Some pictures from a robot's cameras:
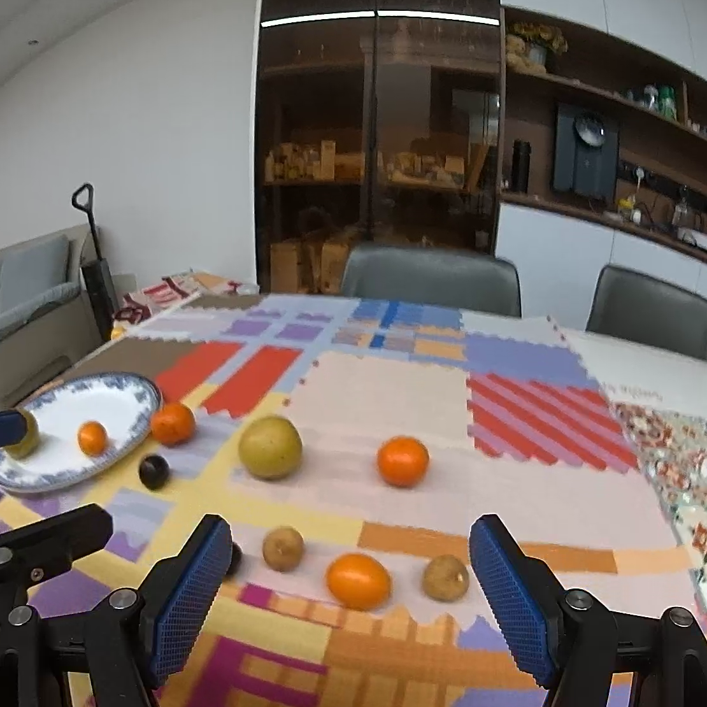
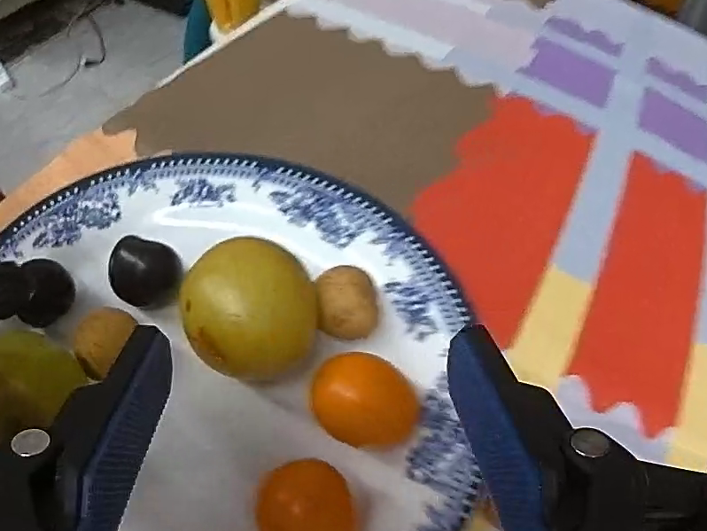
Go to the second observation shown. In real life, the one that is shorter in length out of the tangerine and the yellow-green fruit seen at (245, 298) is the tangerine.
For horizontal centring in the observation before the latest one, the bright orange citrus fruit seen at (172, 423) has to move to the right.
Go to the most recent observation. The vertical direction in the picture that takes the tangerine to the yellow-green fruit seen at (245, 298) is up.
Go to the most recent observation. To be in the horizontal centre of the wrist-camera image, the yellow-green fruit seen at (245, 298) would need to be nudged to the right.
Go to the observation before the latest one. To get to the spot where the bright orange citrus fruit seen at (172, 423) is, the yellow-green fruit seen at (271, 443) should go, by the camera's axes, 0.097m left, 0.013m up and 0.035m forward.
